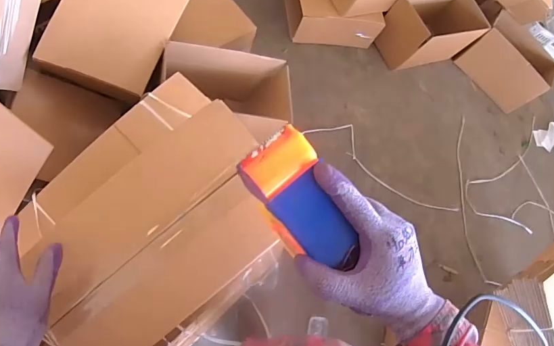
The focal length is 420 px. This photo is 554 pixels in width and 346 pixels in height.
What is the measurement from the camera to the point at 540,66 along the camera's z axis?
1.40m

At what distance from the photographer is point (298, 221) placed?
33.5 cm

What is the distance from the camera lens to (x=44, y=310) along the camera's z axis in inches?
13.02

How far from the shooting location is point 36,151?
2.441 ft

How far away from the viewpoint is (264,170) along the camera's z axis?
1.098 ft

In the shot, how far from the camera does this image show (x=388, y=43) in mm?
1480

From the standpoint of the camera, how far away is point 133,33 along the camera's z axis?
989 mm

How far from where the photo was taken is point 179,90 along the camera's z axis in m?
0.83

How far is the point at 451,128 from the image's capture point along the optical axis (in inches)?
60.09
